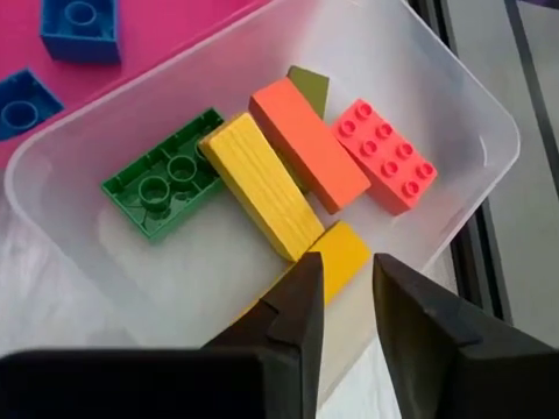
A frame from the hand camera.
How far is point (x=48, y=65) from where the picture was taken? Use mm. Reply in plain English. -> In this image, the depth of point (x=48, y=65) is roughly 203 millimeters.
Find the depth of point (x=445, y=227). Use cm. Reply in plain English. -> From the viewpoint of this photo, point (x=445, y=227) is 16.7 centimeters away.
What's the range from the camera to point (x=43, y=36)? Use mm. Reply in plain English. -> From the lens, point (x=43, y=36) is about 179 millimeters away.
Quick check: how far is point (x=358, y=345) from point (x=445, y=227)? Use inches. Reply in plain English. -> In the real scene, point (x=358, y=345) and point (x=445, y=227) are separated by 2.7 inches, point to point.
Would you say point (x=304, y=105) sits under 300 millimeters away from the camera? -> yes
